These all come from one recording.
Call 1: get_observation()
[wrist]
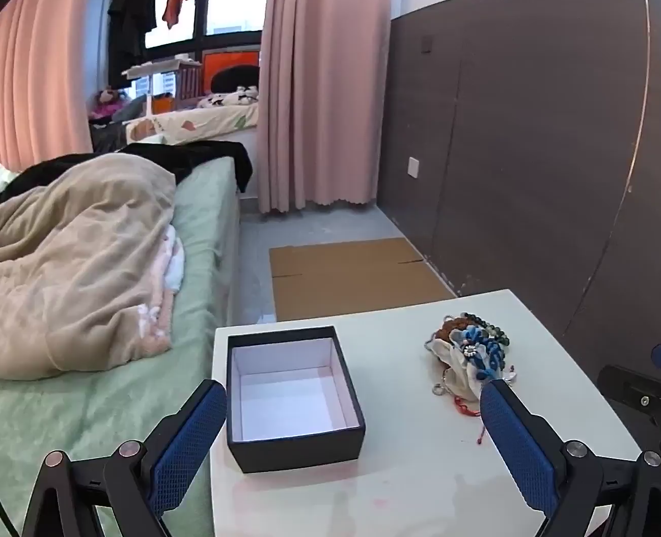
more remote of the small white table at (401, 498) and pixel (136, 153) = Pixel (136, 153).
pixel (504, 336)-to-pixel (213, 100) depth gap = 120.1 centimetres.
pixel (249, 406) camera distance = 27.8 centimetres.
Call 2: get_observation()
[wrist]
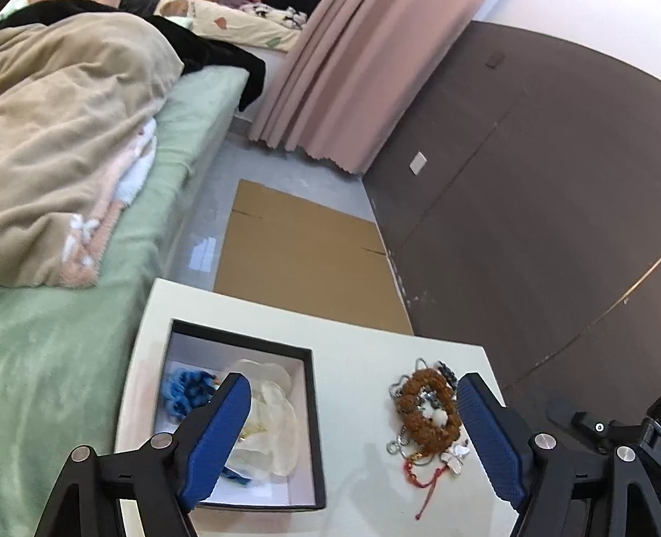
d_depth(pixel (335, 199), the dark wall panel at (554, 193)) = 82.7 centimetres.
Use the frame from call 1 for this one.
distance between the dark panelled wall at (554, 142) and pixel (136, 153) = 135.2 centimetres.
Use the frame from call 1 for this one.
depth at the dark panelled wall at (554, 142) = 62.0 centimetres.
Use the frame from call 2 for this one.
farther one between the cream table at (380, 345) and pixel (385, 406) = The cream table at (380, 345).
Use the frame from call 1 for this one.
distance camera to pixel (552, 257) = 68.4 centimetres.
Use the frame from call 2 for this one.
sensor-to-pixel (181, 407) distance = 18.5 centimetres.
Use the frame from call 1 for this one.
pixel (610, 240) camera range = 49.4 centimetres.
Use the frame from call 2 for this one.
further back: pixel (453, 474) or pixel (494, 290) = Pixel (494, 290).
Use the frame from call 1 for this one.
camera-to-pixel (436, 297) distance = 114.9 centimetres.
